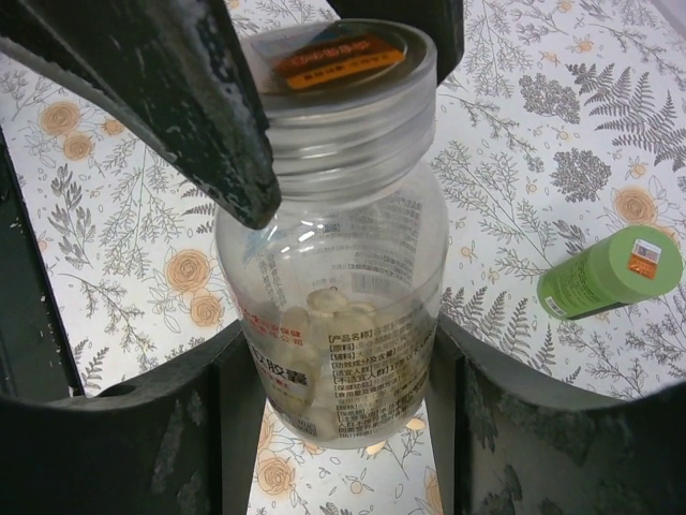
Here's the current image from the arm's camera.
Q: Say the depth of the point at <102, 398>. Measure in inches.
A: About 2.9 in from the camera.
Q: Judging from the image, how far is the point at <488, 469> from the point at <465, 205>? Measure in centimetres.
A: It's about 35.0 cm.
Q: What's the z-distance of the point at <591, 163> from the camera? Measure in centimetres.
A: I'd say 41.7 cm.
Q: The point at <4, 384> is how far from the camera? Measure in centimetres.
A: I'd say 34.3 cm.
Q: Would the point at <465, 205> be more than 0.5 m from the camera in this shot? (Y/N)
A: N
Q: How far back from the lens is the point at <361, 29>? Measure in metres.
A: The point at <361, 29> sits about 0.074 m away.
